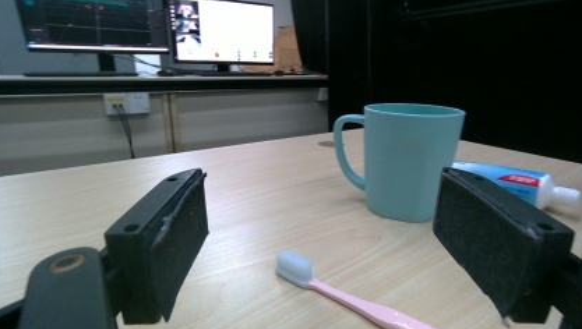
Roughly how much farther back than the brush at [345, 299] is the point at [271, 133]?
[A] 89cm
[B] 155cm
[B]
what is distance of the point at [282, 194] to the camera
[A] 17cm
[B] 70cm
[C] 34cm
[C]
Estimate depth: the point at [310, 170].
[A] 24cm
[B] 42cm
[B]
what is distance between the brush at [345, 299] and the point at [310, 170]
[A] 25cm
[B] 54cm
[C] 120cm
[A]
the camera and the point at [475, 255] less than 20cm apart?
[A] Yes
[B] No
[A]
